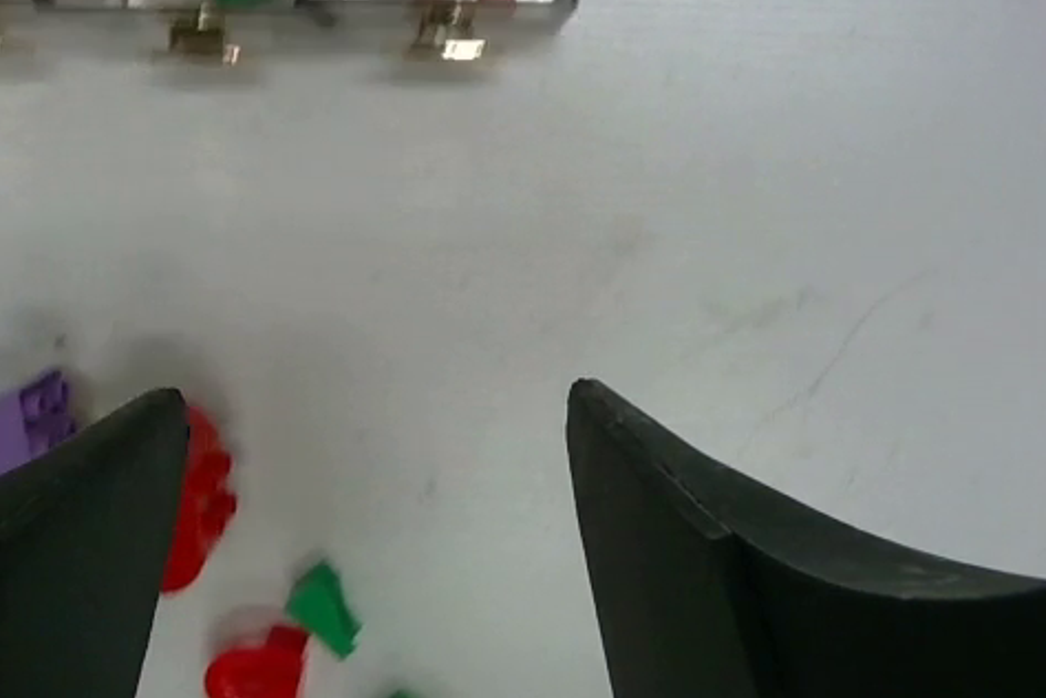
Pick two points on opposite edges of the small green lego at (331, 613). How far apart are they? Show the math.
Real size: about 3.3 cm
Edges: (298, 580), (356, 638)
Size in the image = sqrt((356 - 298)^2 + (638 - 580)^2) = 82 px
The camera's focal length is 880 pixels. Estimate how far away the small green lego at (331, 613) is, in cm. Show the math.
Distance = focal length * real size / size in the image = 880 * 3.3 / 82 = 35.4 cm
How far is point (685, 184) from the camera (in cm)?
30.9
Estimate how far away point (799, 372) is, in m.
0.317
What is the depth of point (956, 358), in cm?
31.1
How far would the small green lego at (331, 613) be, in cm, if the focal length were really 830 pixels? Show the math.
Distance = focal length * real size / size in the image = 830 * 3.3 / 82 = 33.4 cm
